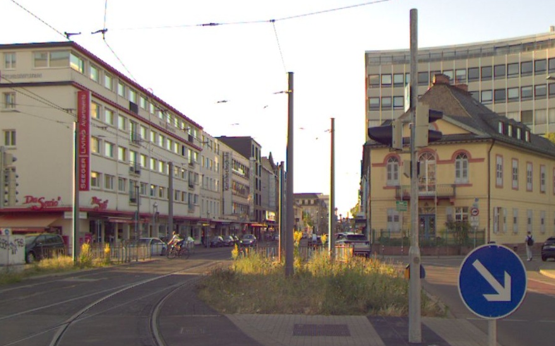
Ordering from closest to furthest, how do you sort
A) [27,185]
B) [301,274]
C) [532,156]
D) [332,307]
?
[332,307] < [301,274] < [27,185] < [532,156]

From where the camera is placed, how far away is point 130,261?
32207 mm

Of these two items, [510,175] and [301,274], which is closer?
[301,274]

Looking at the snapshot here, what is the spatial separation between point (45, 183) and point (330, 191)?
28947 mm

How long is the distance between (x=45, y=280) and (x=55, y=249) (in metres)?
12.3

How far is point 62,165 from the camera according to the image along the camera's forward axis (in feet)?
158

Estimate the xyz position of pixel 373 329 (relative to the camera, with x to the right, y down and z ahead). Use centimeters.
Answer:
(148, 230, 939)

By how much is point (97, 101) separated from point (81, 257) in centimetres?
2835

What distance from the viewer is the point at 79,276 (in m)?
21.4

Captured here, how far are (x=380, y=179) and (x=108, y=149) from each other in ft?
80.1

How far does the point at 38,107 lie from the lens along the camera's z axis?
160 ft

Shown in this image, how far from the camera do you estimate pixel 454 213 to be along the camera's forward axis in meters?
51.2

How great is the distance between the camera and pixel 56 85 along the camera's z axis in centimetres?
4874

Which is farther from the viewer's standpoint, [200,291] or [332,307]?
[200,291]

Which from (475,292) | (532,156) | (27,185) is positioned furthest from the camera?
(532,156)

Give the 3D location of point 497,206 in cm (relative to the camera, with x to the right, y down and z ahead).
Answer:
(1833, 274, 5183)

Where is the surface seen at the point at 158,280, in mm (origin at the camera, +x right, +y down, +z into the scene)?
(-3762, 3275, 19473)

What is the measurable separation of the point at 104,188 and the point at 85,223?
4.63 meters

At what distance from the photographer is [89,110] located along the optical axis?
4913 cm

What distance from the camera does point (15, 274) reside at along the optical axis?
20.1 m

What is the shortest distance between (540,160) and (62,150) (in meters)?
43.4

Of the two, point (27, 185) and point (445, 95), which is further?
point (445, 95)

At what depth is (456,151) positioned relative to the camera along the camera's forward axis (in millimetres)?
50868
